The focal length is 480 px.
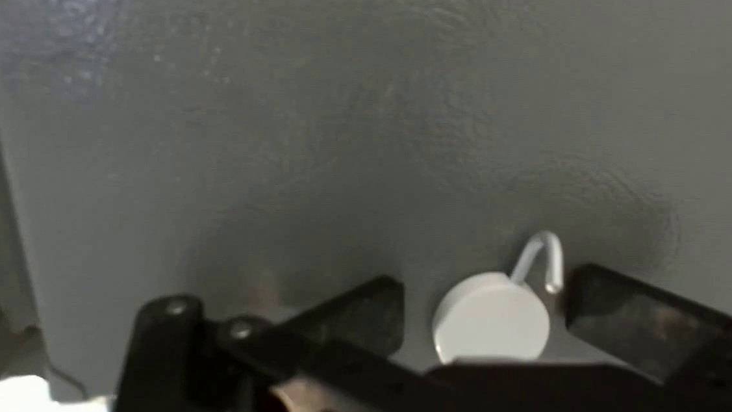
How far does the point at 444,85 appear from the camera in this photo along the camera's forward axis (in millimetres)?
116

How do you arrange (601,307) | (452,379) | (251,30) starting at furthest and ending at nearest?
(601,307)
(251,30)
(452,379)

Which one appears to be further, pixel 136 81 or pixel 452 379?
pixel 136 81

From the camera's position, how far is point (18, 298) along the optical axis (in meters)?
0.134

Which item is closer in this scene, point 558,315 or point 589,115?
point 589,115

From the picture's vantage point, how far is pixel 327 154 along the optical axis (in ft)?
0.393

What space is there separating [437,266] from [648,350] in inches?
2.38

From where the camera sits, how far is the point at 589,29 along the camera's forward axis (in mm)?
114

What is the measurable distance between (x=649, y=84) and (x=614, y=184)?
0.027m

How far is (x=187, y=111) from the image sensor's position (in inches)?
4.42

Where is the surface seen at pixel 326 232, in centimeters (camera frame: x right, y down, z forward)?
(-1.1, 0.7, 12.7)

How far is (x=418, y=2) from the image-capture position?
0.355ft

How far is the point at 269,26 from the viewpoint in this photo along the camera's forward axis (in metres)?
0.107

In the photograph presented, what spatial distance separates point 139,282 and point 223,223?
2.8 cm

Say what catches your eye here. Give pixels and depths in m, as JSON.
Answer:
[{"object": "thin bent metal hook", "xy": [493, 325], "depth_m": 0.137}]

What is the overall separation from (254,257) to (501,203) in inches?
2.67

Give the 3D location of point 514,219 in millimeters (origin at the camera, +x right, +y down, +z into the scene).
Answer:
(41, 4, 131)

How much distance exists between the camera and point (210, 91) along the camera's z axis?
11.1 cm
